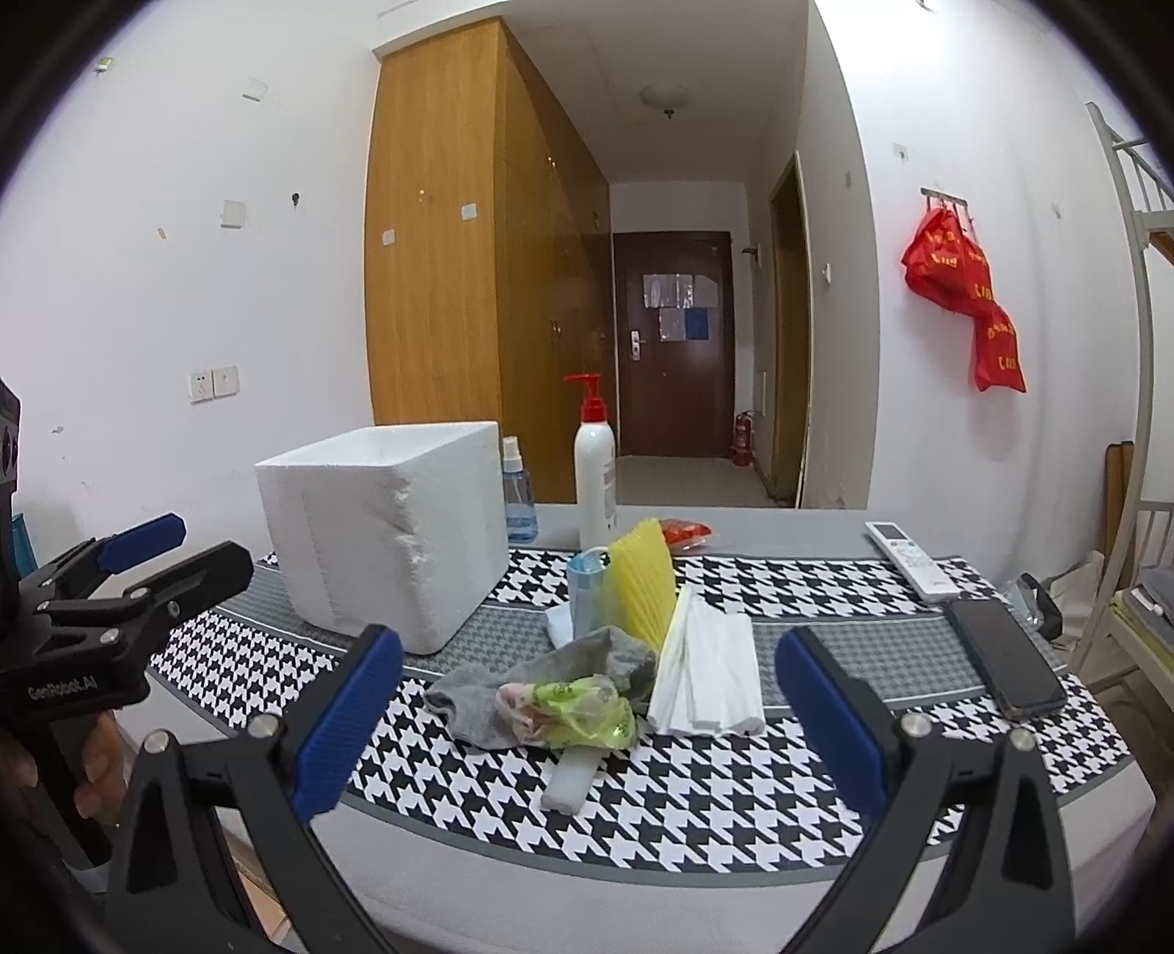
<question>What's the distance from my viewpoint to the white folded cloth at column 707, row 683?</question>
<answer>Somewhere near 10.8 in.</answer>
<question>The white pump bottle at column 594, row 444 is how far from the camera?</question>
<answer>I'd estimate 18.7 in.</answer>
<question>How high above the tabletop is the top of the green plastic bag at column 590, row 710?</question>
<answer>Its top is 2.2 in up.</answer>
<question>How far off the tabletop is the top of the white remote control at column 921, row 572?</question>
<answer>It reaches 0.7 in.</answer>
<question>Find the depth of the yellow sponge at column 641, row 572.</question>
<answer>Maybe 10.8 in.</answer>
